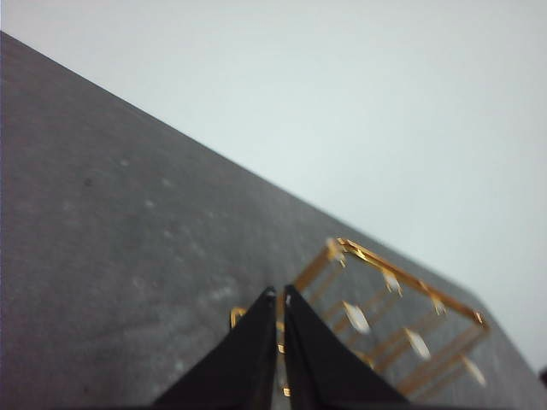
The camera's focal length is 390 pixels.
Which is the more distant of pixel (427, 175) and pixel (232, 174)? pixel (427, 175)
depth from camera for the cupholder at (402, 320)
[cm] 73.3
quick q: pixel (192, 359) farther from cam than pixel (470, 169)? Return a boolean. false
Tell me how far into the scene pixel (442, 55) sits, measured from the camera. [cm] 77.6
